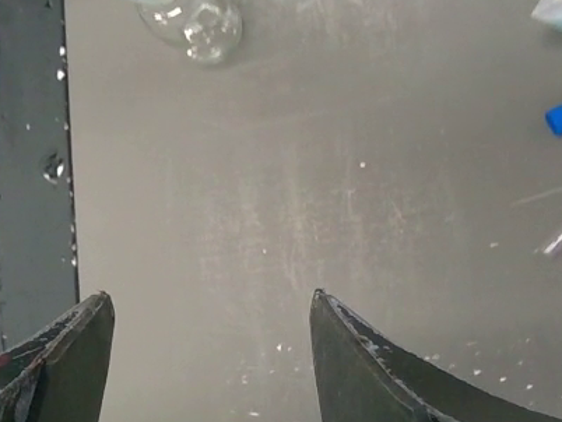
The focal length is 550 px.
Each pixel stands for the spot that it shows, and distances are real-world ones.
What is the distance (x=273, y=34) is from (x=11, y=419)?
29.6cm

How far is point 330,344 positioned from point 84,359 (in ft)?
0.179

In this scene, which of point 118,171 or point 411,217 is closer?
point 411,217

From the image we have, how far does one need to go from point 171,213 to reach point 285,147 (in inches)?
3.23

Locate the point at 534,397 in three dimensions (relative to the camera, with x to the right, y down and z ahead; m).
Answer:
(0.122, 0.090, 0.272)

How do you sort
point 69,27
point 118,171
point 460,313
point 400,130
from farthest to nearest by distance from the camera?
1. point 69,27
2. point 118,171
3. point 400,130
4. point 460,313

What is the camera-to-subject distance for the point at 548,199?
0.281 m

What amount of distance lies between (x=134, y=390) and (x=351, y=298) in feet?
0.481

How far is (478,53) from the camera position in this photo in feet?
0.982

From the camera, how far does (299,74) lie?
326 mm

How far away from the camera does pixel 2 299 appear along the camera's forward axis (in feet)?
1.186

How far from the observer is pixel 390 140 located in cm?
30.6

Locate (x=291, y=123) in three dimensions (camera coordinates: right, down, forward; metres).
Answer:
(0.005, -0.050, 0.323)

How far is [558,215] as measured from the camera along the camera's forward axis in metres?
0.279

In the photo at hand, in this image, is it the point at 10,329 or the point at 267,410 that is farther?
the point at 10,329

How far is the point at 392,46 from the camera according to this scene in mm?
313

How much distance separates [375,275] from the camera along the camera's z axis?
11.78 inches

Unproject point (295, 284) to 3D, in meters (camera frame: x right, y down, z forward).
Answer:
(0.008, 0.042, 0.311)

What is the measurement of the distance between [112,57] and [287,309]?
205mm

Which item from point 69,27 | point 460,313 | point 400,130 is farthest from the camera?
point 69,27

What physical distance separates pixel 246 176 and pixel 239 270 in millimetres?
56

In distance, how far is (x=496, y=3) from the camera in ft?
0.985
